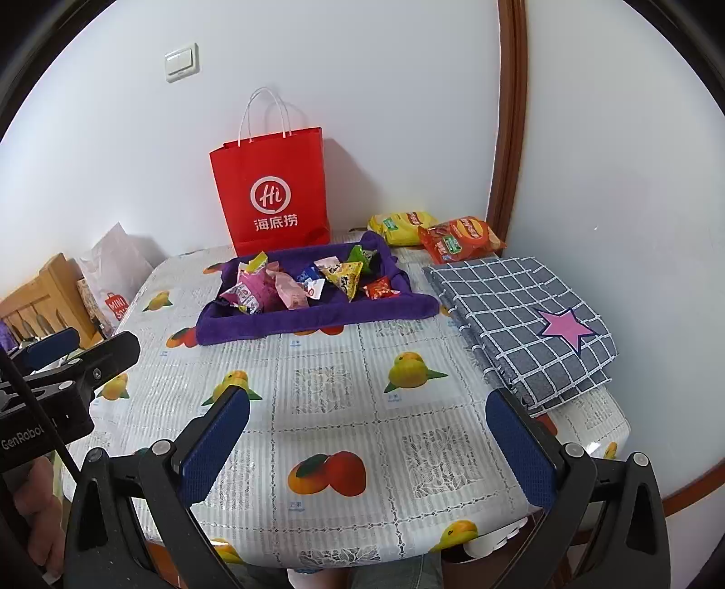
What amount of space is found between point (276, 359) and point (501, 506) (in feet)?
1.143

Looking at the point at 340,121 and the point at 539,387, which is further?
the point at 340,121

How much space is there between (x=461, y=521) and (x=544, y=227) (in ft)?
2.116

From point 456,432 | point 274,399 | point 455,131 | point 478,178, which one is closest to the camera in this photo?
point 456,432

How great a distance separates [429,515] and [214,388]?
31.9 centimetres

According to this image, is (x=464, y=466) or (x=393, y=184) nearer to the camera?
(x=464, y=466)

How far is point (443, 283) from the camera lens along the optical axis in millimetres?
462

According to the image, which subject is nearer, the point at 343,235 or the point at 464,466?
the point at 464,466

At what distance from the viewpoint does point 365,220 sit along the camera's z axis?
2.362ft

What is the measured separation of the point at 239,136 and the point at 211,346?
0.467 meters

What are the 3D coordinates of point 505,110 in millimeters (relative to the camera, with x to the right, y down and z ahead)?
(358, -514, 524)

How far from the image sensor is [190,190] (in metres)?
0.565

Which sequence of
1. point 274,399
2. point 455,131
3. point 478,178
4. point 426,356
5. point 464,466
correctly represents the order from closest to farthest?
point 464,466 < point 274,399 < point 426,356 < point 455,131 < point 478,178

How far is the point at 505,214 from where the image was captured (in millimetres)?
704

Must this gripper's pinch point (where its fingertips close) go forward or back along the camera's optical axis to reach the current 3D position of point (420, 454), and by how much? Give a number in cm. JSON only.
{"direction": "forward", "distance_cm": 14.3}

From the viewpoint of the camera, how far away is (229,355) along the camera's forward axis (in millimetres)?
388

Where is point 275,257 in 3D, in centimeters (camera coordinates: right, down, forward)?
(-19.5, -10.8, 56.0)

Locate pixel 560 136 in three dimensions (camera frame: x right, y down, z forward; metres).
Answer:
(0.427, -0.379, 0.416)

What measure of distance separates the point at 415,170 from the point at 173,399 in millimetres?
713

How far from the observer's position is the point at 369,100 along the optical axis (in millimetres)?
511

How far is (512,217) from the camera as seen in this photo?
693 millimetres

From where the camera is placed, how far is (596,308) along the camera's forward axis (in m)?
0.427

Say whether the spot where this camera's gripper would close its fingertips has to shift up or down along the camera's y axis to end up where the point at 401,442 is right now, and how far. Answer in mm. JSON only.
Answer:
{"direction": "down", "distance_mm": 114}

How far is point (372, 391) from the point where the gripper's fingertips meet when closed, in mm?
221

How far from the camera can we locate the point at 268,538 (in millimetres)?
194

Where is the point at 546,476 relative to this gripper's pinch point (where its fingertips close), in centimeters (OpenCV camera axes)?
(5.1, 1.3, -7.2)

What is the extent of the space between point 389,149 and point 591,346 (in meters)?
0.602
